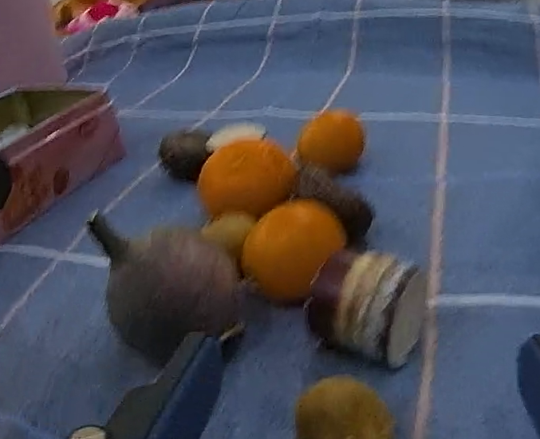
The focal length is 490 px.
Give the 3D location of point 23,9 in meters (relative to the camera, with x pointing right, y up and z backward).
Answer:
(-0.300, 0.236, -0.484)

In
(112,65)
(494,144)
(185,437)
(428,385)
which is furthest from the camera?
(112,65)

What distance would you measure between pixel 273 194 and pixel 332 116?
72 mm

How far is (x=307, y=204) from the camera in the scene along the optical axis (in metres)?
0.188

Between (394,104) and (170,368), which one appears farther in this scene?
(394,104)

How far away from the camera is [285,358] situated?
0.532 feet

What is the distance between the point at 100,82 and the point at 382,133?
0.356 metres

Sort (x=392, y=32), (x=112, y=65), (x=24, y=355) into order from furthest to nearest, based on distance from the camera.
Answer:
(x=112, y=65) > (x=392, y=32) > (x=24, y=355)

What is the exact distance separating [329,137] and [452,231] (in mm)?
87

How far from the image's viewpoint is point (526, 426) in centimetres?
12.0

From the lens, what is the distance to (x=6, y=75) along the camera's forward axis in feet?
1.637

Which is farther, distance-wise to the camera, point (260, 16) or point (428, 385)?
point (260, 16)

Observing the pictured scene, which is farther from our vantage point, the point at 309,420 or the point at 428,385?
the point at 428,385

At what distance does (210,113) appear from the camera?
0.380 m

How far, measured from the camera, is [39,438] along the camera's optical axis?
0.468ft

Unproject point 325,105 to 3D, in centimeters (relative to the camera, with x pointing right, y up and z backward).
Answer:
(4.0, 8.6, -36.4)

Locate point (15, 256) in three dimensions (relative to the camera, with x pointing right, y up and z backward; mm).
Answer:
(-140, -20, -241)

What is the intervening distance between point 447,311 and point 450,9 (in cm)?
35.9

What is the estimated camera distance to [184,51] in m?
0.513

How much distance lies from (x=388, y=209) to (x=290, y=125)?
129mm

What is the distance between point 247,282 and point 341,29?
1.107 ft

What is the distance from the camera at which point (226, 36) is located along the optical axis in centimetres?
49.7

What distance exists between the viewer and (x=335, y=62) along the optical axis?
440 mm
